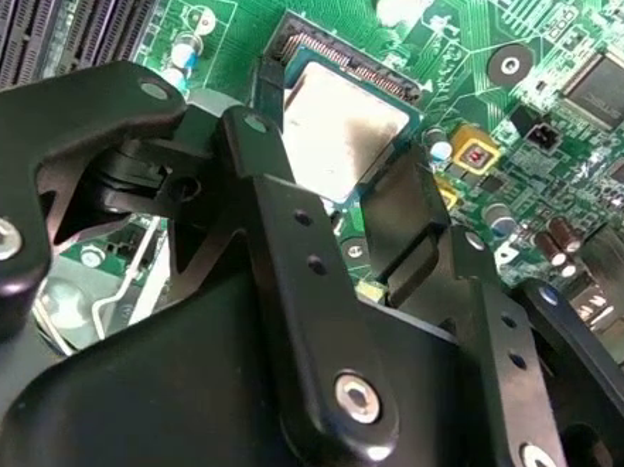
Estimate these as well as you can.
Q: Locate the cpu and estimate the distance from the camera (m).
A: <333, 132>, 0.153 meters
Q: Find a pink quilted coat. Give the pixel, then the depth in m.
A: not in this picture
